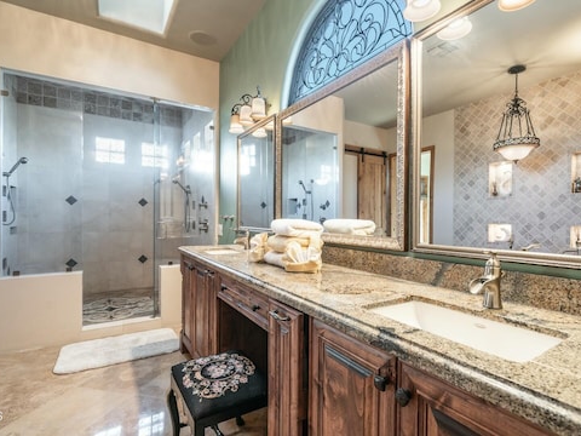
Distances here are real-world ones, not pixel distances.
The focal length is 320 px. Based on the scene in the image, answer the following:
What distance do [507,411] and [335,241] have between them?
1409mm

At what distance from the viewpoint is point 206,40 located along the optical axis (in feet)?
11.2

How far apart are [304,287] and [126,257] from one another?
409 cm

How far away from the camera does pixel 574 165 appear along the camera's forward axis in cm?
90

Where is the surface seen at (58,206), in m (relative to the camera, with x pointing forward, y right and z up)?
(3.71, -2.52, 0.13)

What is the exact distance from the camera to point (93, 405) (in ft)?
6.99

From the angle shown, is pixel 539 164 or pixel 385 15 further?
pixel 385 15

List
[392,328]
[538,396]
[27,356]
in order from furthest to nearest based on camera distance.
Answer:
1. [27,356]
2. [392,328]
3. [538,396]

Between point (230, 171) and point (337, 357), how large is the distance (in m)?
2.84

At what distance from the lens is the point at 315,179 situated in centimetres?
214

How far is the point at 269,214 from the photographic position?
8.91 feet

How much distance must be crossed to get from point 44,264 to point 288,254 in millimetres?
2924

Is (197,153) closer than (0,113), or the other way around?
(0,113)

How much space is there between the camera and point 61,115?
11.9 feet

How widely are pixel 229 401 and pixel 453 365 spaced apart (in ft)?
3.25

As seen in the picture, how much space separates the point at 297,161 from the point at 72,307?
8.63 ft

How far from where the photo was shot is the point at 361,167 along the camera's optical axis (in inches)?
68.1

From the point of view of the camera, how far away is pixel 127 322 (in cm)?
346

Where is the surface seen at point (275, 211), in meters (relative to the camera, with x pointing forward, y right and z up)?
(2.61, -0.11, 0.05)

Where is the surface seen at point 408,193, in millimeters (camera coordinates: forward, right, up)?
(1436, 553, 116)

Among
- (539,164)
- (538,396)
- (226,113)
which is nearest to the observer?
(538,396)

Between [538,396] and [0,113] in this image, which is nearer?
[538,396]

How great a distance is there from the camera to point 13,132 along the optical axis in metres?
3.26
